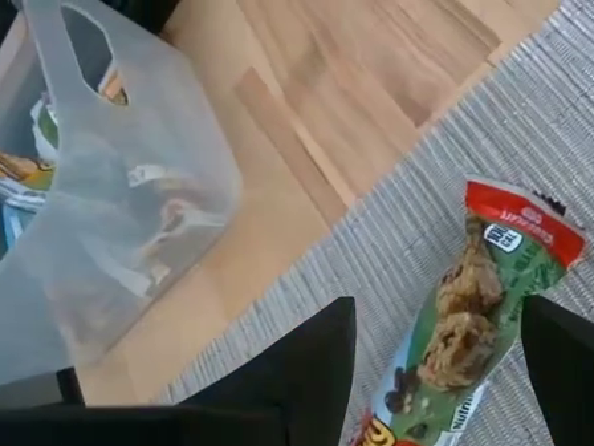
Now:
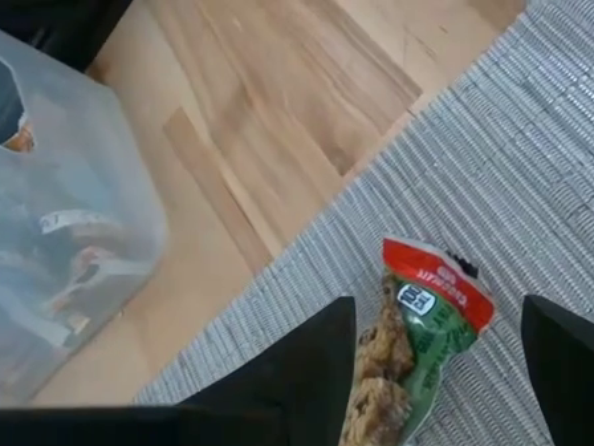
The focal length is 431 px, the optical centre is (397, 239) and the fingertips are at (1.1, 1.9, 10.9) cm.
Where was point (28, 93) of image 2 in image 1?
[117, 53]
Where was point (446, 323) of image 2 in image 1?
[534, 259]
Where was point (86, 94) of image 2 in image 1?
[162, 57]
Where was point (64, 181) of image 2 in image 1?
[147, 137]
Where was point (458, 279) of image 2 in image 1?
[544, 218]
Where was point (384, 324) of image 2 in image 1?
[470, 261]
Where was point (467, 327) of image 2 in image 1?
[554, 263]
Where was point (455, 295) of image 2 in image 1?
[540, 234]
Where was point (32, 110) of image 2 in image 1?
[121, 70]
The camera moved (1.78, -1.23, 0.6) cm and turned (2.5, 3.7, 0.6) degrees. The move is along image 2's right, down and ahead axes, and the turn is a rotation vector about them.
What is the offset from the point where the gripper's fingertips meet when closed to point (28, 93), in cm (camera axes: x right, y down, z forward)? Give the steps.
Match in image 1: (117, 53)
Lens distortion: small
Corrected for the turn = (117, 53) rotated by (-2.5, -3.7, -0.6) degrees = (79, 70)
Shift in x = 79 - 28 = 51 px
Pixels from centre = 79 - 397 = -318 px
Depth = (focal length * move right - pixels from centre * move ahead) / shift = (431 * 1.78 - (-318) * 0.6) / 51 = (767.18 - (-190.8)) / 51 = 957.98 / 51 = 18.8 cm
Right of the camera ~ -16.4 cm
Down from the camera ~ -6.4 cm
From the fingertips = (right, down, depth) - fingertips = (-16.4, -6.4, 18.8) - (1.1, 1.9, 10.9) = (-17.5, -8.3, 7.9) cm
Would the fingertips close on that exact spot? no
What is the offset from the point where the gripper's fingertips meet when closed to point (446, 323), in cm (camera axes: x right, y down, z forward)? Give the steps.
Match in image 1: (534, 259)
Lens distortion: small
Corrected for the turn = (534, 259) rotated by (-2.5, -3.7, -0.6) degrees = (505, 276)
Shift in x = 505 - 446 = 59 px
Pixels from centre = 505 - 397 = 108 px
Depth = (focal length * move right - pixels from centre * move ahead) / shift = (431 * 1.78 - 108 * 0.6) / 59 = (767.18 - 64.8) / 59 = 702.38 / 59 = 11.9 cm
Right of the camera = (x - centre x) * depth / focal length = (446 - 397) * 11.9 / 431 = 1.4 cm
Down from the camera = (y - centre y) * depth / focal length = (323 - 239) * 11.9 / 431 = 2.3 cm
From the fingertips = (right, down, depth) - fingertips = (1.4, 2.3, 11.9) - (1.1, 1.9, 10.9) = (0.3, 0.4, 1.0) cm
Would the fingertips close on that exact spot? maybe
